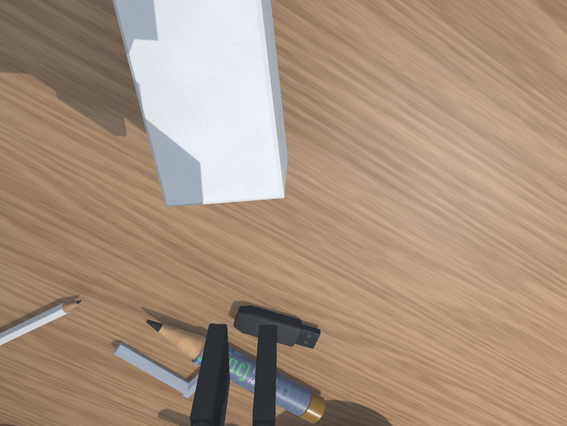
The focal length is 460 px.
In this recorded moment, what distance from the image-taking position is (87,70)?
0.20 m

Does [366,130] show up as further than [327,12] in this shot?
Yes

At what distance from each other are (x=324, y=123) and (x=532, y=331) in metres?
0.17

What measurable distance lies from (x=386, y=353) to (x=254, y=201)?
0.410 feet

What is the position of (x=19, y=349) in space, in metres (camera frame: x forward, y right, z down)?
(0.283, -0.163, 0.084)

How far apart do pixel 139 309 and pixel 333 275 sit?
0.371 ft

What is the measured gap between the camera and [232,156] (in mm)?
168

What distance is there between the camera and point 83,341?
0.913 feet

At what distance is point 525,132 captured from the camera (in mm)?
206

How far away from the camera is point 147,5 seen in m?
0.14

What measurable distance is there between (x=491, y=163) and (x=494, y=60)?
0.05 metres

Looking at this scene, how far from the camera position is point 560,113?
201 mm

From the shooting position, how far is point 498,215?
0.743 ft

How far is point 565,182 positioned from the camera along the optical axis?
217mm

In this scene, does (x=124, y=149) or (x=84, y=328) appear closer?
(x=124, y=149)

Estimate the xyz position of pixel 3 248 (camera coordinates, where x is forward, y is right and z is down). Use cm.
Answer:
(24.8, -15.1, 1.9)

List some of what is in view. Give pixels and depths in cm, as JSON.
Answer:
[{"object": "hex key", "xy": [157, 370], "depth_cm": 28.0}, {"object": "marker", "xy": [245, 374], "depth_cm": 26.5}, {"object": "pencil", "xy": [37, 321], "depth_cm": 26.3}, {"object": "plug", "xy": [285, 324], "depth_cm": 25.5}, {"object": "block", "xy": [208, 97], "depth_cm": 15.8}]

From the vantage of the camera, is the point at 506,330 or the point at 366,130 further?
the point at 506,330
